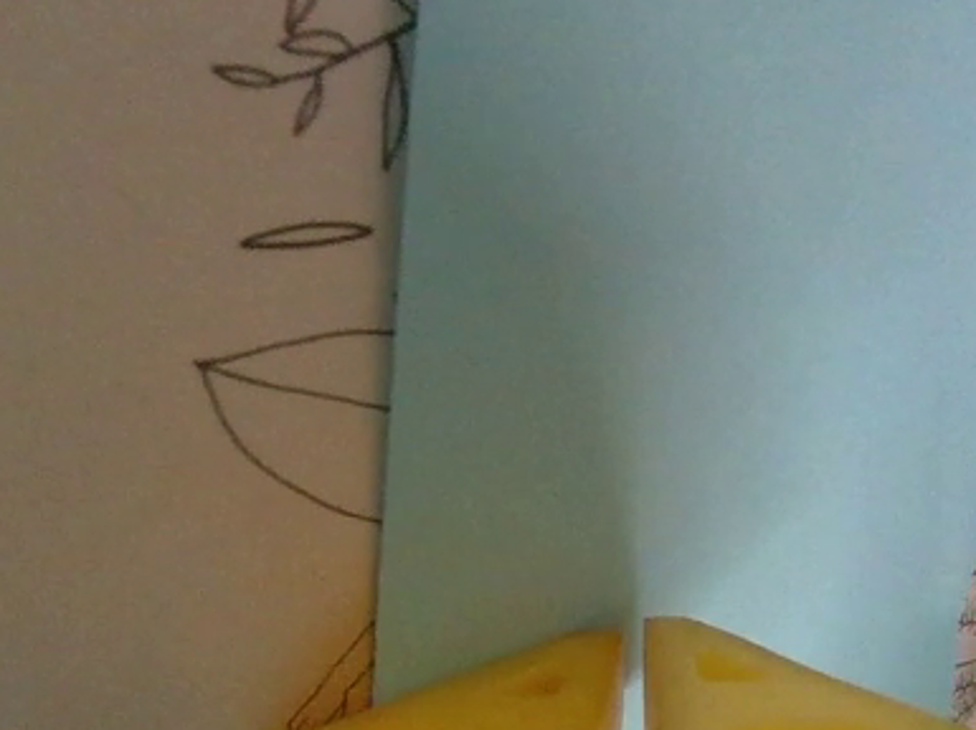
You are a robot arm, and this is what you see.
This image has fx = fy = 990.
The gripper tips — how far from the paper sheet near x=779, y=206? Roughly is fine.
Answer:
5 cm.
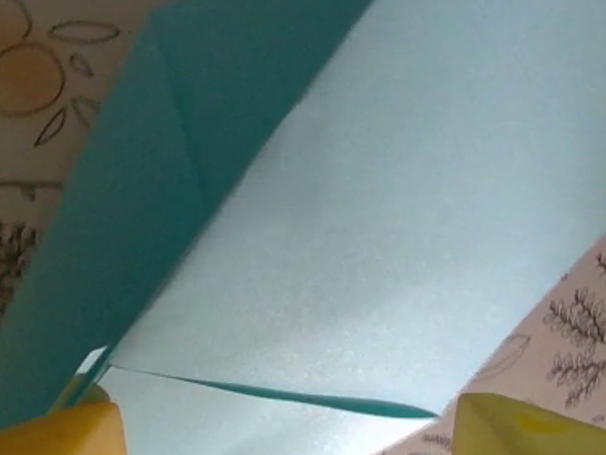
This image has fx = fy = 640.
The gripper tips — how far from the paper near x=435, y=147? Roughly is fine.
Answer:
6 cm.
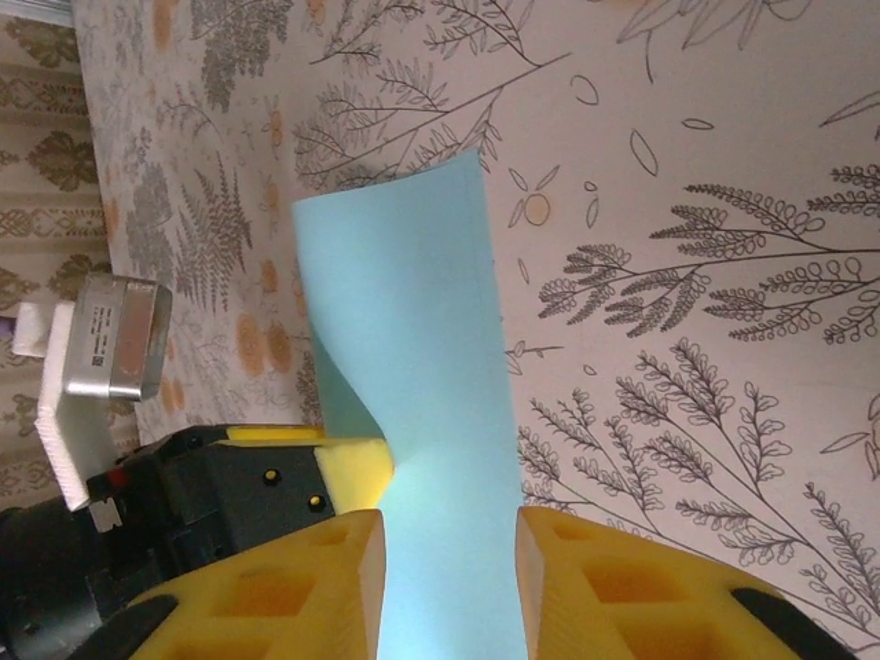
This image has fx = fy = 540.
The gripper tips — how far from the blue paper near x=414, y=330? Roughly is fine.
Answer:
12 cm.
